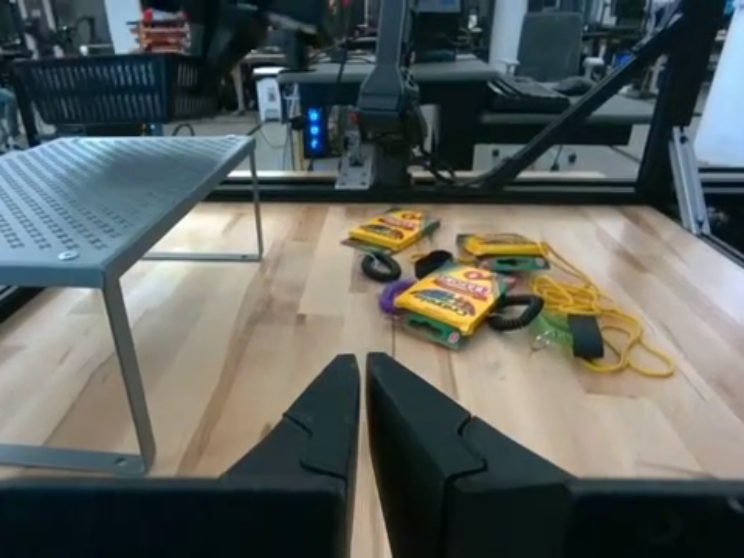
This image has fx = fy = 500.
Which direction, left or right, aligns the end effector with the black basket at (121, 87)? I'm going with left.
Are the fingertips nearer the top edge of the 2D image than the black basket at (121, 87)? No.
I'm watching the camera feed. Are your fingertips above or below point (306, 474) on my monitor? In the picture, the fingertips are above point (306, 474).
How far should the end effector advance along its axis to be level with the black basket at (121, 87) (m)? Approx. 0.324 m.
